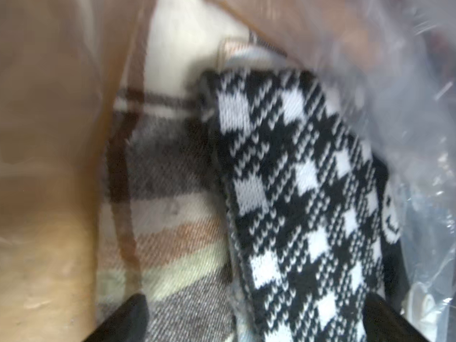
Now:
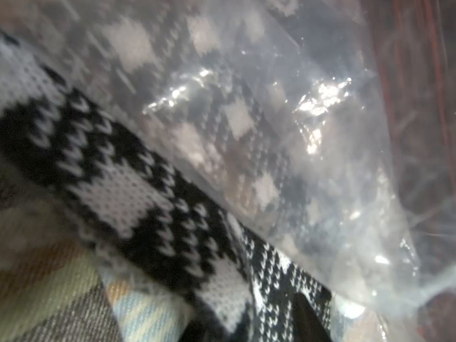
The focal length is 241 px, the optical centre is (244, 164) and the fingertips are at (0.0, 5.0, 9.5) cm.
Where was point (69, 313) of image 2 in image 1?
[213, 277]
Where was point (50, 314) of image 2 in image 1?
[205, 274]
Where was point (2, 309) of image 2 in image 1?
[190, 260]
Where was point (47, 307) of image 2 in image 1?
[205, 268]
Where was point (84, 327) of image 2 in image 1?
[217, 292]
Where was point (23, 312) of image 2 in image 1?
[197, 266]
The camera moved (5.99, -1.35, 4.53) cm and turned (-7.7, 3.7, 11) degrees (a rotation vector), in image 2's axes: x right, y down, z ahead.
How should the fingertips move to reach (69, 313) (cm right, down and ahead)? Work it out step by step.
In image 1: (213, 277)
Lens distortion: small
With the camera's turn undone = (213, 277) rotated by (7.7, -3.7, -11) degrees = (217, 245)
Disparity in x = 217 − 69 = 148 px
Pixels from centre = 217 − 244 = -27 px
Depth = (focal length × move right − pixels from centre × move ahead) ÷ disparity = (241 × 5.99 − (-27) × 4.53) ÷ 148 = (1443.59 − (-122.31)) ÷ 148 = 1565.9 ÷ 148 = 10.6 cm
Right of the camera ≈ -7.8 cm
Down from the camera ≈ 6.2 cm
Offset = (right, down, depth) − fingertips = (-7.8, 6.2, 10.6) − (0.0, 5.0, 9.5) = (-7.8, 1.2, 1.1) cm
Between the fingers? no
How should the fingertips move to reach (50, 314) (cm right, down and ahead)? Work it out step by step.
In image 1: (205, 274)
Lens distortion: small
With the camera's turn undone = (205, 274) rotated by (7.7, -3.7, -11) degrees = (209, 244)
Disparity in x = 209 − 50 = 159 px
Pixels from centre = 209 − 244 = -35 px
Depth = (focal length × move right − pixels from centre × move ahead) ÷ disparity = (241 × 5.99 − (-35) × 4.53) ÷ 159 = (1443.59 − (-158.55)) ÷ 159 = 1602.14 ÷ 159 = 10.1 cm
Right of the camera ≈ -8.2 cm
Down from the camera ≈ 5.9 cm
Offset = (right, down, depth) − fingertips = (-8.2, 5.9, 10.1) − (0.0, 5.0, 9.5) = (-8.2, 0.9, 0.6) cm
Between the fingers? no
